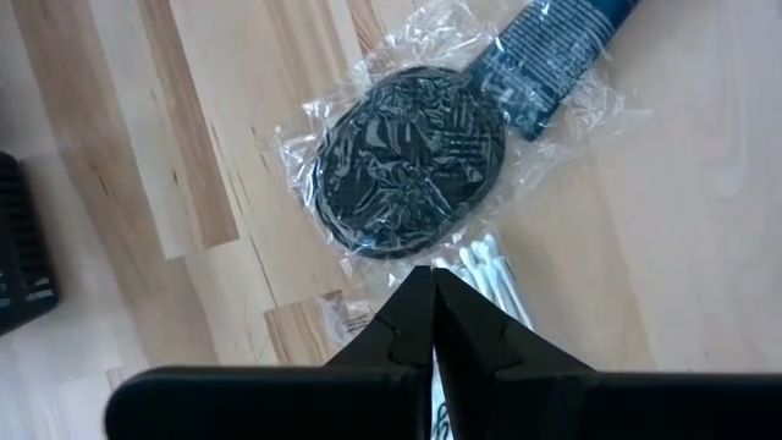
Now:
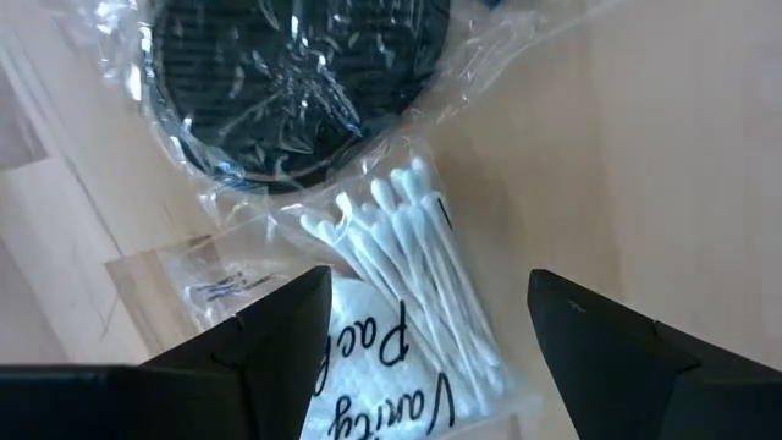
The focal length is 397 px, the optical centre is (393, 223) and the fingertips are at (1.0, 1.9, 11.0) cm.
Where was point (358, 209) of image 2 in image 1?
[451, 267]
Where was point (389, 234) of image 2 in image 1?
[472, 283]
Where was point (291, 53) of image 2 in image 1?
[407, 170]
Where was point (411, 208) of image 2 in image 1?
[486, 266]
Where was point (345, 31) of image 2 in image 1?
[443, 157]
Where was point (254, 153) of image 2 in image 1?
[382, 232]
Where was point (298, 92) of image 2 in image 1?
[412, 193]
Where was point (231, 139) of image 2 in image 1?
[366, 224]
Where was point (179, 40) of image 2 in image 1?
[337, 164]
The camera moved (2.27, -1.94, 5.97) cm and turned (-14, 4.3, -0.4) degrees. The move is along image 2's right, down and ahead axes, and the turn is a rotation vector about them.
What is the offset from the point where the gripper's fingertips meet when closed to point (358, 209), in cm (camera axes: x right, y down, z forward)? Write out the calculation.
In image 1: (451, 267)
Lens distortion: small
Without the rotation = (451, 267) rotated by (14, -4.3, 0.4) degrees = (421, 170)
Disparity in x = 421 - 358 = 63 px
Pixels from centre = 421 - 393 = 28 px
Depth = (focal length × move right - pixels from centre × move ahead) / disparity = (397 × 2.27 - 28 × 5.97) / 63 = (901.19 - 167.16) / 63 = 734.03 / 63 = 11.7 cm
Right of the camera = (x - centre x) × depth / focal length = (358 - 393) × 11.7 / 397 = -1.0 cm
Down from the camera = (y - centre y) × depth / focal length = (209 - 223) × 11.7 / 397 = -0.4 cm
Offset = (right, down, depth) - fingertips = (-1.0, -0.4, 11.7) - (1.0, 1.9, 11.0) = (-2.0, -2.3, 0.7) cm
If I closed now, would that point be between the fingertips? no
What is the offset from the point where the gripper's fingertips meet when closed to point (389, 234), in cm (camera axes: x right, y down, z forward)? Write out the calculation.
In image 1: (472, 283)
Lens distortion: small
Without the rotation = (472, 283) rotated by (14, -4.3, 0.4) degrees = (441, 186)
Disparity in x = 441 - 389 = 52 px
Pixels from centre = 441 - 393 = 48 px
Depth = (focal length × move right - pixels from centre × move ahead) / disparity = (397 × 2.27 - 48 × 5.97) / 52 = (901.19 - 286.56) / 52 = 614.63 / 52 = 11.8 cm
Right of the camera = (x - centre x) × depth / focal length = (389 - 393) × 11.8 / 397 = -0.1 cm
Down from the camera = (y - centre y) × depth / focal length = (234 - 223) × 11.8 / 397 = 0.3 cm
Offset = (right, down, depth) - fingertips = (-0.1, 0.3, 11.8) - (1.0, 1.9, 11.0) = (-1.1, -1.6, 0.8) cm
If I closed now, would that point be between the fingertips? maybe
